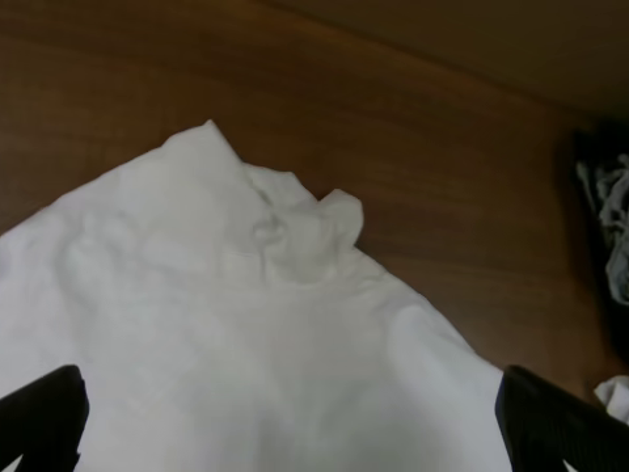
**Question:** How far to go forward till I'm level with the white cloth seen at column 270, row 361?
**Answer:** about 16.6 cm

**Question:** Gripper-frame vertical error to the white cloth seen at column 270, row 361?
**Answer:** down 14.4 cm

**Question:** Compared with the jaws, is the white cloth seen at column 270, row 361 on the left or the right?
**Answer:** left

